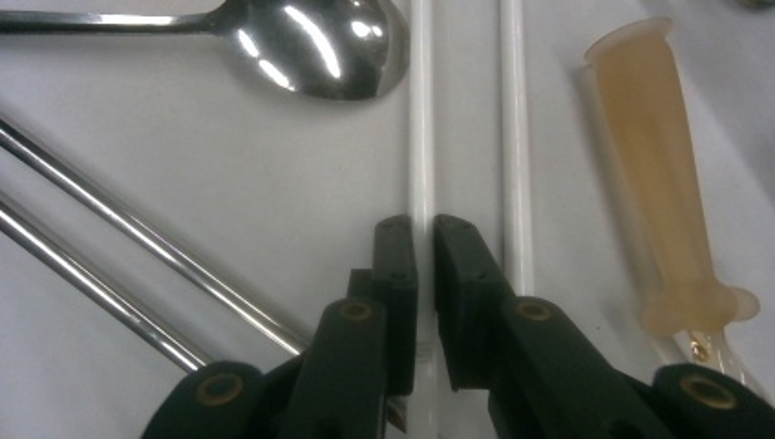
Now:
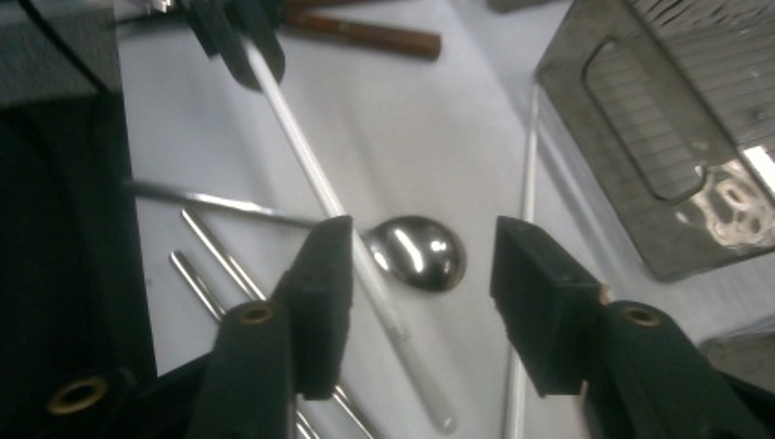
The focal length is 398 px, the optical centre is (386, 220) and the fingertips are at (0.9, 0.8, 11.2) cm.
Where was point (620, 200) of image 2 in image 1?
out of view
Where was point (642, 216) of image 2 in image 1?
out of view
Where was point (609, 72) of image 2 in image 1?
out of view
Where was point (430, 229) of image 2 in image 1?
[349, 3]
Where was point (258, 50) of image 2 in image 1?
out of view
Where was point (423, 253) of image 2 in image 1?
[339, 44]
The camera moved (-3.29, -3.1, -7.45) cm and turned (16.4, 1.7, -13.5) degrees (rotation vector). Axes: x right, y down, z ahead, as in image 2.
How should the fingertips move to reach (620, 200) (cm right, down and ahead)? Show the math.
Match in image 1: out of view, so can't triangulate
Estimated depth ≈ 21.1 cm
Right of the camera = (x − centre x) × depth / focal length = (620 − 386) × 21.1 / 398 = 12.4 cm
Down from the camera = (y − centre y) × depth / focal length = (200 − 220) × 21.1 / 398 = -1.1 cm
From the fingertips = (right, down, depth) − fingertips = (12.4, -1.1, 21.1) − (0.9, 0.8, 11.2) = (11.5, -1.9, 9.9) cm
Between the fingers? no
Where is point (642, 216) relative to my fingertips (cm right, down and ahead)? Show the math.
Match in image 1: out of view, so can't triangulate
Estimated depth ≈ 20.0 cm
Right of the camera = (x − centre x) × depth / focal length = (642 − 386) × 20.0 / 398 = 12.9 cm
Down from the camera = (y − centre y) × depth / focal length = (216 − 220) × 20.0 / 398 = -0.2 cm
From the fingertips = (right, down, depth) − fingertips = (12.9, -0.2, 20.0) − (0.9, 0.8, 11.2) = (12.0, -1.0, 8.8) cm
Between the fingers? no
